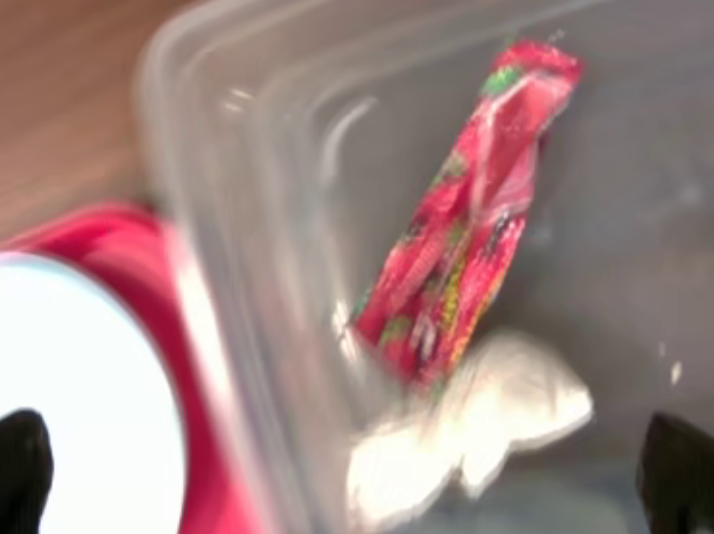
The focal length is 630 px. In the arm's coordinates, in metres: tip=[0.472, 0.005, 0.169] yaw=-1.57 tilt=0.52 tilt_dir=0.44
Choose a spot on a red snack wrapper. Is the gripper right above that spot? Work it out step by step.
Red snack wrapper: pixel (429, 299)
Spot straight below the gripper: (433, 322)
Error right in the image ≈ -0.002 m
Error up in the image ≈ 0.007 m
Image right, in the arm's axes = (cos(yaw), sin(yaw)) = (cos(-1.57), sin(-1.57)) = (0.001, -1.000)
Image up, in the arm's axes = (-sin(yaw), cos(yaw)) = (1.000, 0.001)
Move = error right * image right + error up * image up = -0.002 * (0.001, -1.000) + 0.007 * (1.000, 0.001) = (0.007, 0.002) m
Goal = tip + move = (0.472, 0.005) + (0.007, 0.002) = (0.479, 0.007) m
Length of the move = sqrt(0.007^2 + 0.002^2) = 0.007 m
Lined up (within 0.02 m)? 0.007 < 0.02, so yes
